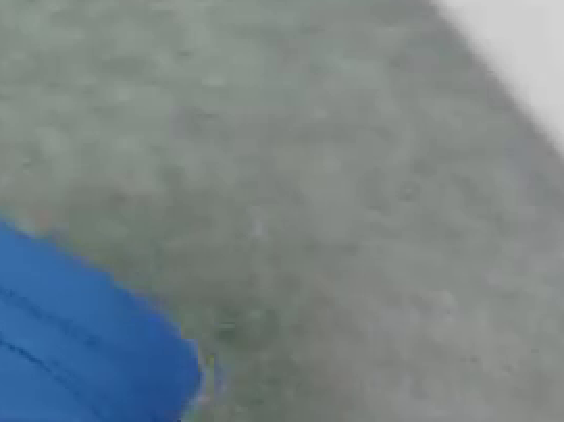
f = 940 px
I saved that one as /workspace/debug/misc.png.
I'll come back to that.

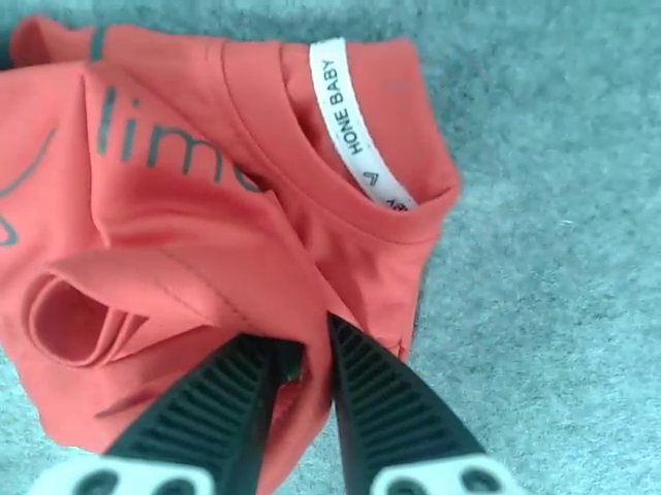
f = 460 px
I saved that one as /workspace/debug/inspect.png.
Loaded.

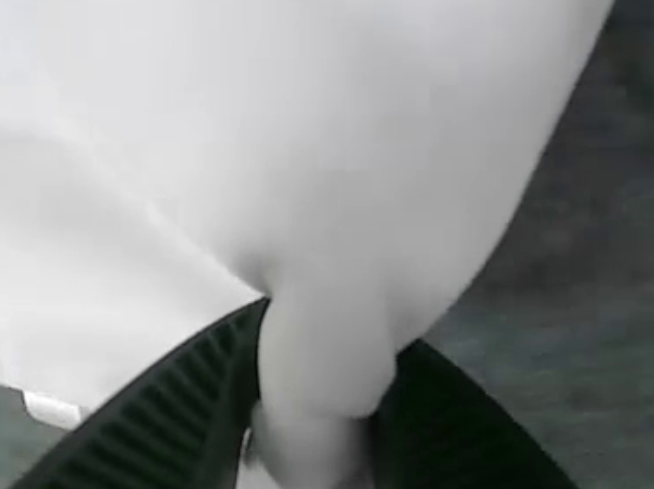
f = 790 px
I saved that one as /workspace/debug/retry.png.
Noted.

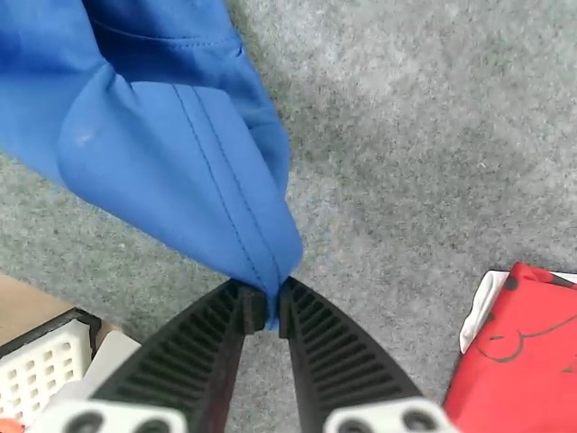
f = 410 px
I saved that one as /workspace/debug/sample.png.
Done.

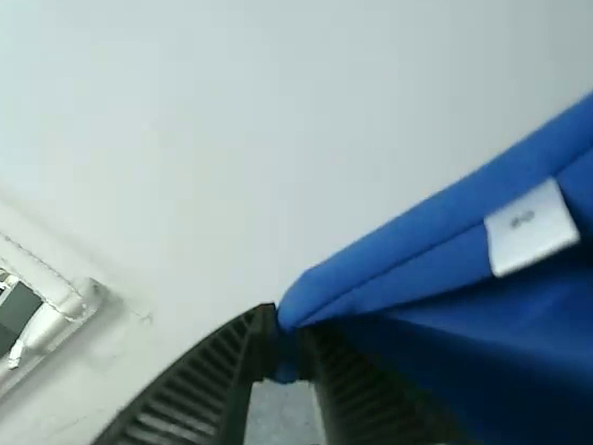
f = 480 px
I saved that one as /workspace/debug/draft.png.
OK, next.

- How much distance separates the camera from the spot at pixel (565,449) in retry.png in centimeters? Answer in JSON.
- {"estimate_cm": 18.8}
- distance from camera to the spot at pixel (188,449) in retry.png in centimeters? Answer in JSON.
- {"estimate_cm": 9.9}
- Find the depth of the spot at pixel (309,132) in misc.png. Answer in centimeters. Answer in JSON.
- {"estimate_cm": 42.3}
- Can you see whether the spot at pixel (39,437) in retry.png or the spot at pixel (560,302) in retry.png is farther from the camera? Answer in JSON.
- {"estimate": "spot at pixel (39,437) in retry.png"}
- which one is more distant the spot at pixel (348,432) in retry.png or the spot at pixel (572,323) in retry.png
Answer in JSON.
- {"estimate": "spot at pixel (572,323) in retry.png"}
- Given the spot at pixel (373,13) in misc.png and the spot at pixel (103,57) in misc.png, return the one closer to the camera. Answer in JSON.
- {"estimate": "spot at pixel (103,57) in misc.png"}
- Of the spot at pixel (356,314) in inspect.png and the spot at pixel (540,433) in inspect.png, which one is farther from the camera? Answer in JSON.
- {"estimate": "spot at pixel (540,433) in inspect.png"}
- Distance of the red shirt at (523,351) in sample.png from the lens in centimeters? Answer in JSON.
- {"estimate_cm": 24.2}
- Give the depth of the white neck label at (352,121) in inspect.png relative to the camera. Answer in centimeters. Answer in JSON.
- {"estimate_cm": 12.9}
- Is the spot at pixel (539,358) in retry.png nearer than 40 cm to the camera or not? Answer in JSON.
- {"estimate": true}
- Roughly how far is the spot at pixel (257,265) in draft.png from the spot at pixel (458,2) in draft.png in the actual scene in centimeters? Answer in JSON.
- {"estimate_cm": 40.8}
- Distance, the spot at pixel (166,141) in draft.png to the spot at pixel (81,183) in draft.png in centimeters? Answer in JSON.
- {"estimate_cm": 12.6}
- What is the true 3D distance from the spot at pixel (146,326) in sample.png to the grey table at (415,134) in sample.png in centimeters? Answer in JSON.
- {"estimate_cm": 18.8}
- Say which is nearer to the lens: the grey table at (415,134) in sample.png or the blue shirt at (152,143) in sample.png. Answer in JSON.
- {"estimate": "blue shirt"}
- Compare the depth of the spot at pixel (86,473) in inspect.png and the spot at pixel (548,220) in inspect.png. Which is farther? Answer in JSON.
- {"estimate": "spot at pixel (548,220) in inspect.png"}
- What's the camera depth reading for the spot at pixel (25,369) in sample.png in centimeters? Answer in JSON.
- {"estimate_cm": 22.0}
